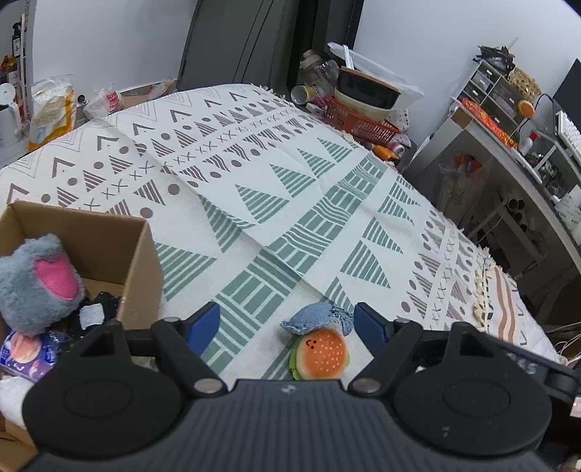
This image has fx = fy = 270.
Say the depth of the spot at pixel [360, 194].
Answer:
Close to 45.7 centimeters.
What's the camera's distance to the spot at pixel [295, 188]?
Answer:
The spot at pixel [295, 188] sits about 41.3 centimeters away.
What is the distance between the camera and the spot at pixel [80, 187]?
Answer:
The camera is 27.8 centimeters from the spot at pixel [80, 187].
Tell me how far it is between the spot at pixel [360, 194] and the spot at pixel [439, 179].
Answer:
They're about 58.0 centimeters apart.
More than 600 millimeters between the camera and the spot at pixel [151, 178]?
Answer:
no
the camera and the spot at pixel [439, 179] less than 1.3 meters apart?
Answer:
yes
